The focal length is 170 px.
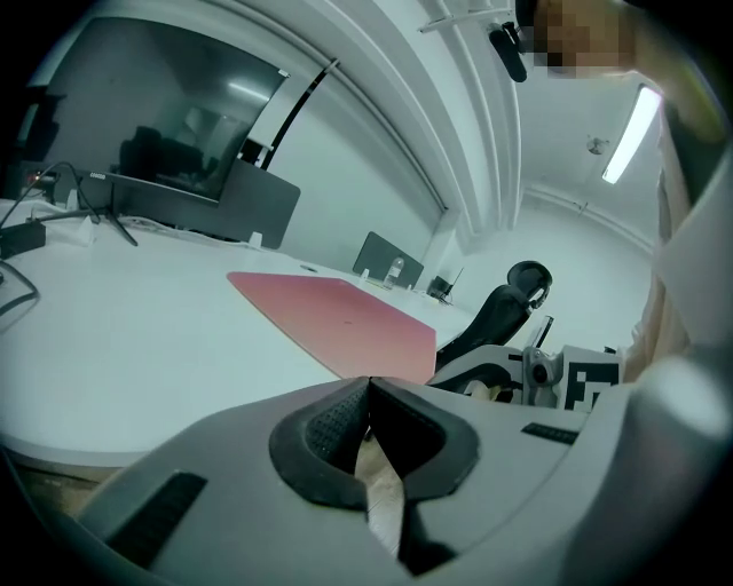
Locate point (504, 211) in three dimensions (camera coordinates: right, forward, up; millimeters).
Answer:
(1567, 1536, 930)

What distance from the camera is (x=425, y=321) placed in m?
0.624

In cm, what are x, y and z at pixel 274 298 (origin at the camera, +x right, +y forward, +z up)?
(-15.8, 27.9, -0.9)

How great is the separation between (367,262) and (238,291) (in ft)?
2.423

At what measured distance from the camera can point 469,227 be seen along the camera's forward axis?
2001 mm

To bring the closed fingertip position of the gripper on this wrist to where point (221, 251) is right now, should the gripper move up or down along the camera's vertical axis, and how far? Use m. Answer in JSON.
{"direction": "up", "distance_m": 0.162}

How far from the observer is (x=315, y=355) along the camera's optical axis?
7.67 inches

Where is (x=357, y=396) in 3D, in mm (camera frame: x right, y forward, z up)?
(-4, 89, -59)

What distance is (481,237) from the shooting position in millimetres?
2197

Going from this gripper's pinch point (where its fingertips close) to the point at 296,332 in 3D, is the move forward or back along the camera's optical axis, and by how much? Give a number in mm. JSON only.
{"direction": "forward", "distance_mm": 110}

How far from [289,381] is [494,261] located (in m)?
2.742

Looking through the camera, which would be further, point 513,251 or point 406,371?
point 513,251

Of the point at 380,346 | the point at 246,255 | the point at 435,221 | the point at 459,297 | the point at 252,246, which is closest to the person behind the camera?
the point at 380,346

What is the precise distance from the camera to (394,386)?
9.3cm

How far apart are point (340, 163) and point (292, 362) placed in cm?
104.4

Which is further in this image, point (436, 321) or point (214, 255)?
point (436, 321)

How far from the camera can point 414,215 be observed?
4.784 ft

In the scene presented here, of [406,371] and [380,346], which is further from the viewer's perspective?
[380,346]

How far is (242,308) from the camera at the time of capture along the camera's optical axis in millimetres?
213

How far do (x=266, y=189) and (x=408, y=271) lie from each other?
1.051 metres

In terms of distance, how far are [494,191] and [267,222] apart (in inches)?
77.36

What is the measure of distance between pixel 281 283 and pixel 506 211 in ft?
7.452

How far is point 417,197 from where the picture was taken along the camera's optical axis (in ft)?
4.537

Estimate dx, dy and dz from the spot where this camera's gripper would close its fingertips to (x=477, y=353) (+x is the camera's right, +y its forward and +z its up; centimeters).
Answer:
(11.4, 5.5, -1.2)

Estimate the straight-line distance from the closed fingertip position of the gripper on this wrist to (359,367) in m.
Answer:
0.108

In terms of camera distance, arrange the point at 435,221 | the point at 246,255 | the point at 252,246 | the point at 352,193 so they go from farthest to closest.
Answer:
the point at 435,221
the point at 352,193
the point at 252,246
the point at 246,255

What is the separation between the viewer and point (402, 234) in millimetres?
1458
